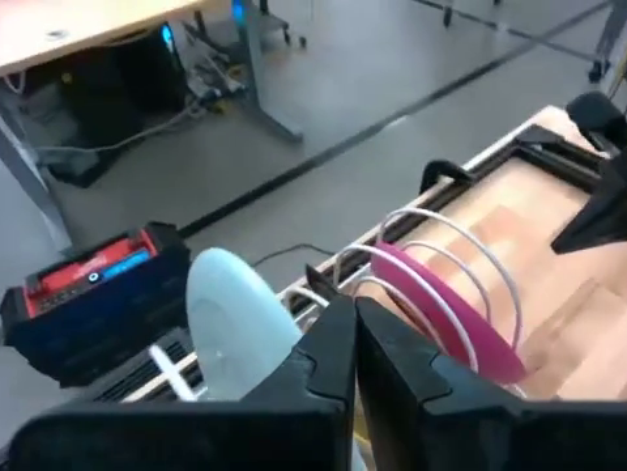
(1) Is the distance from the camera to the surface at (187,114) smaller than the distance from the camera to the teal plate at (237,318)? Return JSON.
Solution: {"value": false}
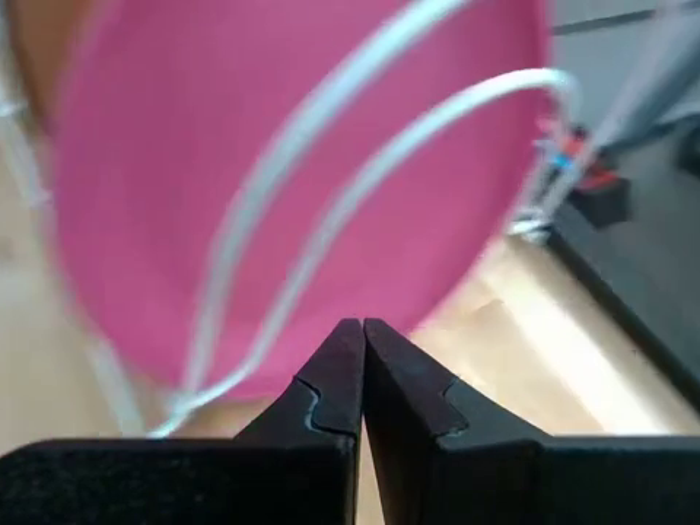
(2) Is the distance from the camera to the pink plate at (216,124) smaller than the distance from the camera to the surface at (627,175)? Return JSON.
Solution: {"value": true}
